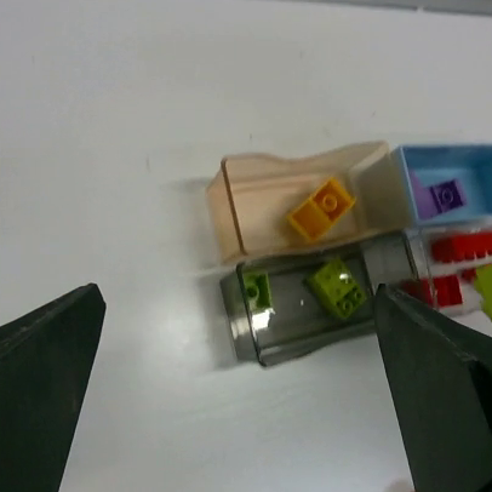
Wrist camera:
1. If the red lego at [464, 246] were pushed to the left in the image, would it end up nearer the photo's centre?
yes
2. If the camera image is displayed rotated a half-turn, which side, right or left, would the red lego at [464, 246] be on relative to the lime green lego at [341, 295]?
left
